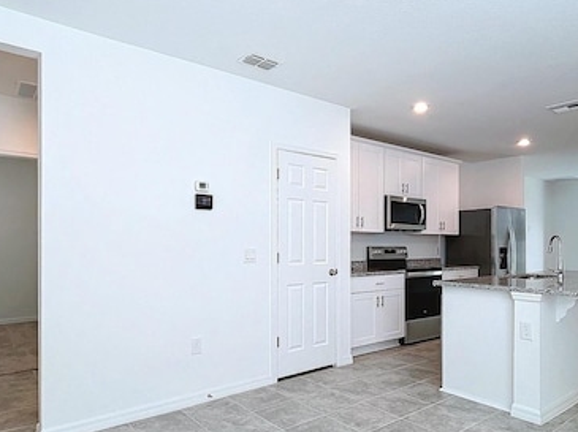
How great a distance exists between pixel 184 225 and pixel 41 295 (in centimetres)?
101

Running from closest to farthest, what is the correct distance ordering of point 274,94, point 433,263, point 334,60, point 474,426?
point 474,426 < point 334,60 < point 274,94 < point 433,263

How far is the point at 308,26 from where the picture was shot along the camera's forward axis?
9.00ft

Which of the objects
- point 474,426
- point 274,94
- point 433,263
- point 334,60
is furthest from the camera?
point 433,263

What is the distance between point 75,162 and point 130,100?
578 mm

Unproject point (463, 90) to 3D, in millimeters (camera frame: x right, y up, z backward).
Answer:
(1534, 1084, -3780)

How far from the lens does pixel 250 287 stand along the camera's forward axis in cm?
359

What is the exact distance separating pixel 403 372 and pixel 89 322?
272 cm

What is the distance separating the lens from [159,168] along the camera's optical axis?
3.18 metres

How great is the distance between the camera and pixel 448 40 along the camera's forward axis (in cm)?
285

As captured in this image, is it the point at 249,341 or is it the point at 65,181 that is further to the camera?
the point at 249,341

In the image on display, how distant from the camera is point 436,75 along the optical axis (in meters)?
3.45

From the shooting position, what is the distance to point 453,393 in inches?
131

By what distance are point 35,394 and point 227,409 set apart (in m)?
1.67

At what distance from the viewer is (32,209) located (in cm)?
707

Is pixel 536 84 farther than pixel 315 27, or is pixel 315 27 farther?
pixel 536 84

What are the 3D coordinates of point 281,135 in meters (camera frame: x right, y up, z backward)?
(-0.06, 0.70, -3.85)

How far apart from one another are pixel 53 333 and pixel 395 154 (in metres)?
4.05

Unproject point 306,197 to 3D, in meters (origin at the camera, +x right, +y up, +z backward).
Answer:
(0.17, 0.16, -4.00)

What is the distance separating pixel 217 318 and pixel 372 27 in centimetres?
235

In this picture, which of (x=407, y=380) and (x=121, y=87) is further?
(x=407, y=380)

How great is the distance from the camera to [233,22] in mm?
2745

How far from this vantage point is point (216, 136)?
3479 millimetres
